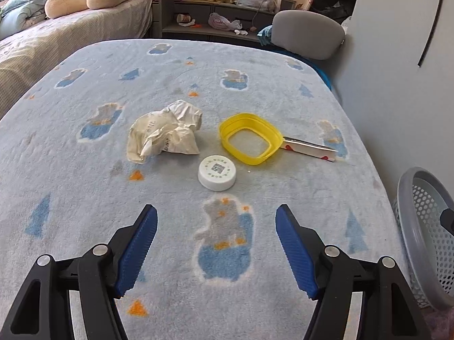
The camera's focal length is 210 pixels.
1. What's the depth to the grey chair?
~71.9 cm
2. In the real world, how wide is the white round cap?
~3.9 cm
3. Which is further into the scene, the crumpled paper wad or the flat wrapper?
The flat wrapper
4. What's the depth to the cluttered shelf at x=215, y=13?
~112.2 cm
